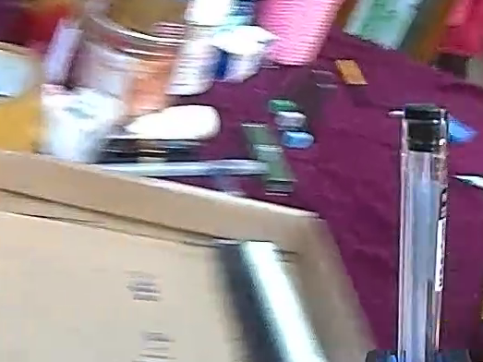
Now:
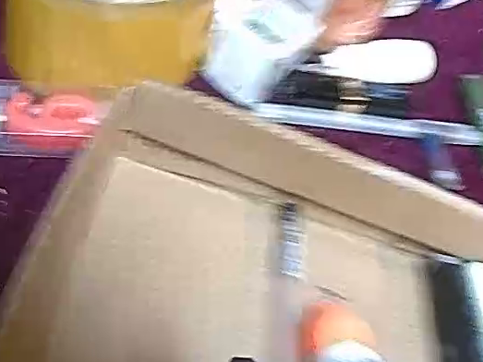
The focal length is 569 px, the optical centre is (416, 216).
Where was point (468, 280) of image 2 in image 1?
[245, 253]
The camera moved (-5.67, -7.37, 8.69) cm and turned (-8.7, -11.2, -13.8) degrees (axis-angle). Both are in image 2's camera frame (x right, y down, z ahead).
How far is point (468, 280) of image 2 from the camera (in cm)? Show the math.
Same point in image 1: (245, 253)
Lens distortion: too large to triangulate
Depth by eye ≈ 25.5 cm
